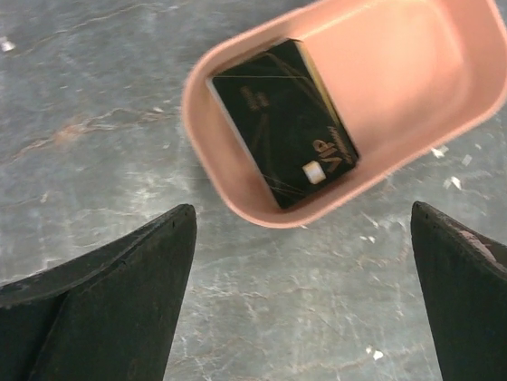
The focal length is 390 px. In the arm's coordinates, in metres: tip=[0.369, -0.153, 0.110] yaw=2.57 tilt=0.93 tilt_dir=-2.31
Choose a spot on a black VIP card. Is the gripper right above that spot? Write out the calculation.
Black VIP card: pixel (270, 91)
Where the gripper would land: (274, 200)
Error right in the image ≈ -0.002 m
Error up in the image ≈ 0.063 m
Image right, in the arm's axes = (cos(yaw), sin(yaw)) = (cos(2.57), sin(2.57)) = (-0.841, 0.541)
Image up, in the arm's axes = (-sin(yaw), cos(yaw)) = (-0.541, -0.841)
Move = error right * image right + error up * image up = -0.002 * (-0.841, 0.541) + 0.063 * (-0.541, -0.841) = (-0.032, -0.054) m
New position = tip + move = (0.369, -0.153) + (-0.032, -0.054) = (0.337, -0.207) m
Distance to move = sqrt((-0.032)^2 + (-0.054)^2) = 0.063 m
Lined up (within 0.02 m)? 0.063 >= 0.02, so no
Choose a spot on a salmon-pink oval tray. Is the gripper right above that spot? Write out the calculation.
Salmon-pink oval tray: pixel (406, 38)
Where the gripper would land: (274, 200)
Error right in the image ≈ 0.091 m
Error up in the image ≈ 0.105 m
Image right, in the arm's axes = (cos(yaw), sin(yaw)) = (cos(2.57), sin(2.57)) = (-0.841, 0.541)
Image up, in the arm's axes = (-sin(yaw), cos(yaw)) = (-0.541, -0.841)
Move = error right * image right + error up * image up = 0.091 * (-0.841, 0.541) + 0.105 * (-0.541, -0.841) = (-0.133, -0.039) m
New position = tip + move = (0.369, -0.153) + (-0.133, -0.039) = (0.236, -0.192) m
Distance to move = sqrt((-0.133)^2 + (-0.039)^2) = 0.139 m
Lined up (within 0.02 m)? 0.139 >= 0.02, so no
